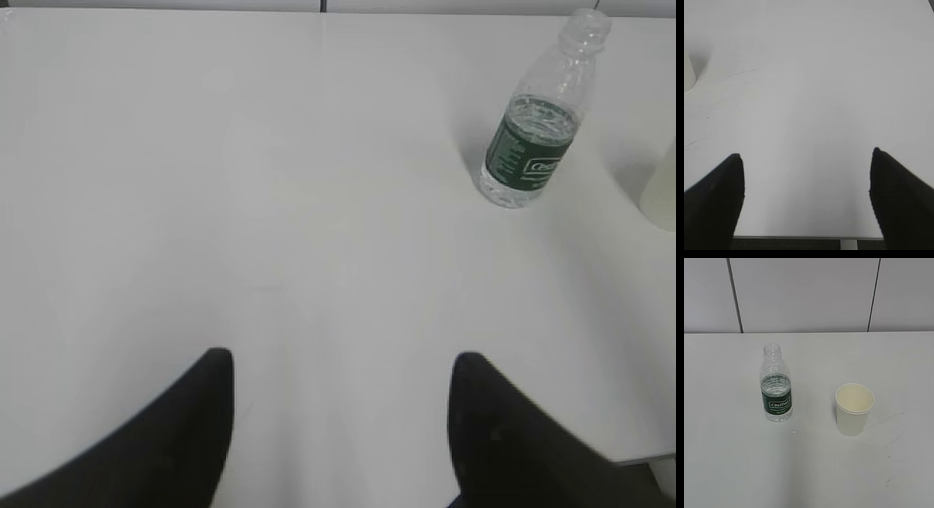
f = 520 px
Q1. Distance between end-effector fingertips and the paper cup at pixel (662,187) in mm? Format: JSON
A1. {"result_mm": 443}

